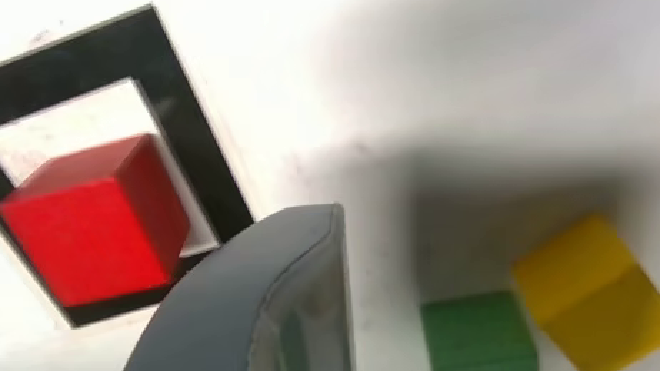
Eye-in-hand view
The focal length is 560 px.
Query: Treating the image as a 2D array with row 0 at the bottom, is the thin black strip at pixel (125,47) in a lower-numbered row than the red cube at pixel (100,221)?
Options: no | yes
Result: no
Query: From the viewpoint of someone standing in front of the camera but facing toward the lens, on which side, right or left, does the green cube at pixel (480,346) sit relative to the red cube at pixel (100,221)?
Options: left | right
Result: left
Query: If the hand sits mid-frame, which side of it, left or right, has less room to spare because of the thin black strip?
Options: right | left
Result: left
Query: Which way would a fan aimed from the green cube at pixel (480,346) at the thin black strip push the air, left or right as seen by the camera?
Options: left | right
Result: left
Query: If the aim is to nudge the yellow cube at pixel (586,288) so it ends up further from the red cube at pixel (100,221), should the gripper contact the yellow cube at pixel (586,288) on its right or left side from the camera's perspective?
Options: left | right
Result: left
